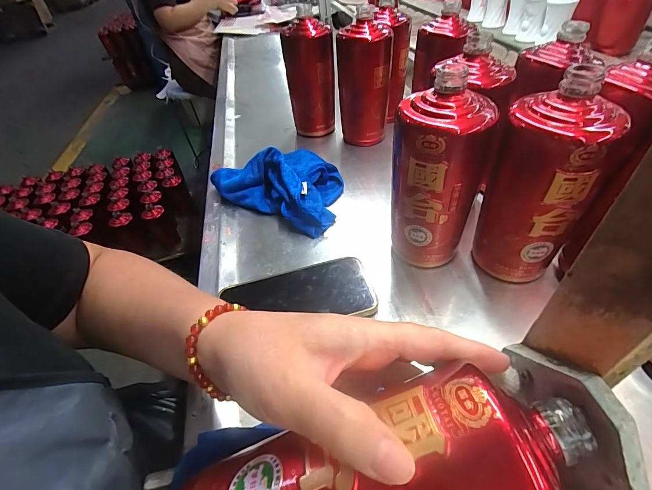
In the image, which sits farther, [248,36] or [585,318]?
[248,36]

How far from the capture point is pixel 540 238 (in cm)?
29.7

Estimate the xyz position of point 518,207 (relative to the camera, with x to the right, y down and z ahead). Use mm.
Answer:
(172, -34, 293)

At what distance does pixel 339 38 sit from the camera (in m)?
0.488

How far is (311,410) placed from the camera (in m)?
0.135

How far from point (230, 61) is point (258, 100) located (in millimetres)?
190

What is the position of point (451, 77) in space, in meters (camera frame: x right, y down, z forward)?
(0.099, -0.132, 0.258)

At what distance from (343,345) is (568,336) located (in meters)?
0.115

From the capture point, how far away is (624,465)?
0.141 metres

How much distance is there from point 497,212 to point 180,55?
4.842 feet

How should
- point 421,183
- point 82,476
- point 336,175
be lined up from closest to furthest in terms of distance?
point 82,476 < point 421,183 < point 336,175

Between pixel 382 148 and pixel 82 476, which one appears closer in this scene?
pixel 82 476

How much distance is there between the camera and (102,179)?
132.5 cm

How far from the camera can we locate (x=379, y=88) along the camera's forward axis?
50.8 cm

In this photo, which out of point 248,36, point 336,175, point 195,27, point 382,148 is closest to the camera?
point 336,175

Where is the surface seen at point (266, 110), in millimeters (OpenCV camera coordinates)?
(-174, -398, 978)

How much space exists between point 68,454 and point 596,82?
41.6 cm

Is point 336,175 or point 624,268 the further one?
point 336,175

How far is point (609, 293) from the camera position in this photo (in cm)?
14.2

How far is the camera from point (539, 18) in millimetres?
666

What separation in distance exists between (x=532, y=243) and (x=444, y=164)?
117mm

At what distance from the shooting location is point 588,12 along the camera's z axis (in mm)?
659

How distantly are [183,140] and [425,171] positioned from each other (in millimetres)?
1955
